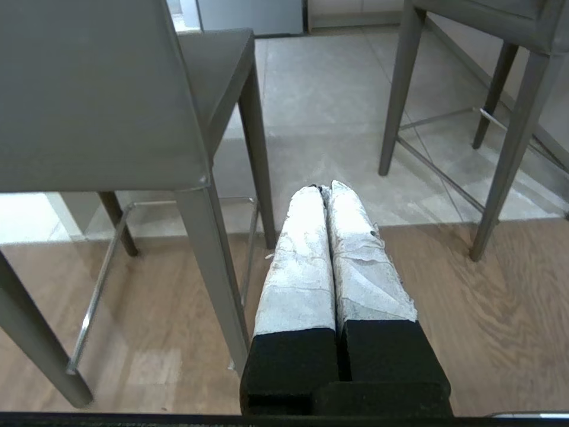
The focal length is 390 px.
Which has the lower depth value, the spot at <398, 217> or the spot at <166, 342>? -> the spot at <166, 342>
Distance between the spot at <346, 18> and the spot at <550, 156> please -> 62.1in
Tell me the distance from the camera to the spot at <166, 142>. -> 14.7in
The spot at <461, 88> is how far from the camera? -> 67.2in
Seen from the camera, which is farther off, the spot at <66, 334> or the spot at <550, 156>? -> the spot at <550, 156>
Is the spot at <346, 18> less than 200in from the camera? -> yes
